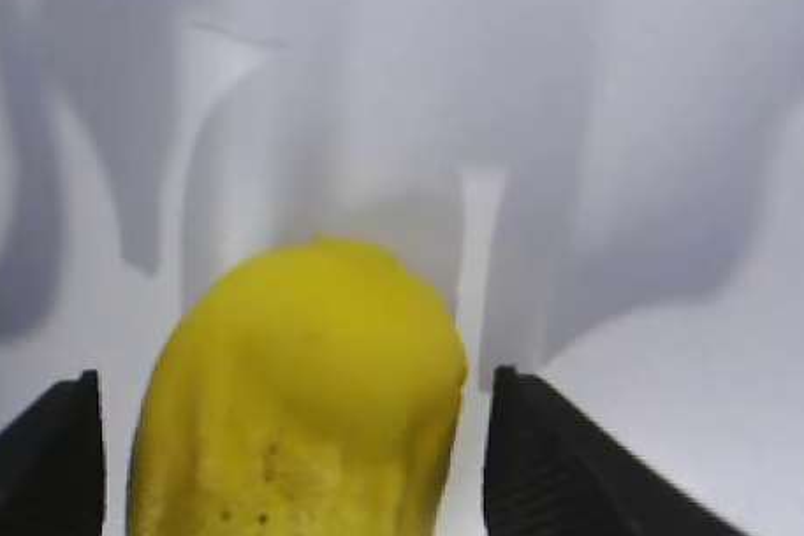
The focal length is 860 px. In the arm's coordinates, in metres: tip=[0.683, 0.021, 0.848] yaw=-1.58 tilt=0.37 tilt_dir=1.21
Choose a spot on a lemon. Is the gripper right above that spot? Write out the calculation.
Lemon: pixel (296, 498)
Spot straight below the gripper: (289, 435)
Offset right in the image ≈ 0.008 m
Offset up in the image ≈ 0.003 m
Image right, in the arm's axes = (cos(yaw), sin(yaw)) = (cos(-1.58), sin(-1.58)) = (-0.009, -1.000)
Image up, in the arm's axes = (-sin(yaw), cos(yaw)) = (1.000, -0.009)
Move = offset right * image right + offset up * image up = 0.008 * (-0.009, -1.000) + 0.003 * (1.000, -0.009) = (0.003, -0.008) m
Target = tip + move = (0.683, 0.021) + (0.003, -0.008) = (0.686, 0.013) m
Length of the move = sqrt(0.003^2 + (-0.008)^2) = 0.009 m
Lined up (within 0.02 m)? 0.009 < 0.02, so yes
